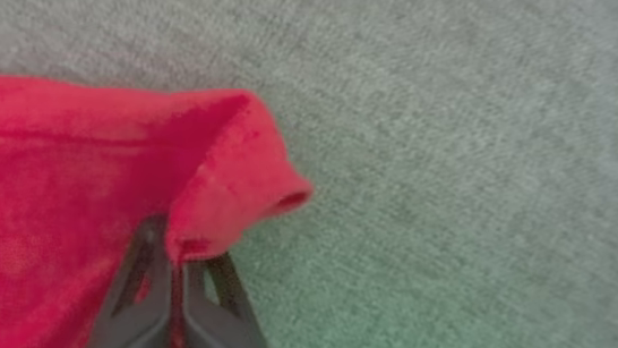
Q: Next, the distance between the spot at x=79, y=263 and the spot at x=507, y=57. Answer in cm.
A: approx. 9.5 cm
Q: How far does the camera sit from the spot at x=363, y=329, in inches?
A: approx. 4.4 in
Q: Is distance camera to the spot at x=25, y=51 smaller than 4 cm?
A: no
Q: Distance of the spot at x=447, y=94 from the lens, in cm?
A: approx. 12.0 cm
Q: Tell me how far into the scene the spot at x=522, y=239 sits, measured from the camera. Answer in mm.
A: approx. 124 mm
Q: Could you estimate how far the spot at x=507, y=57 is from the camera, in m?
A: approx. 0.125 m
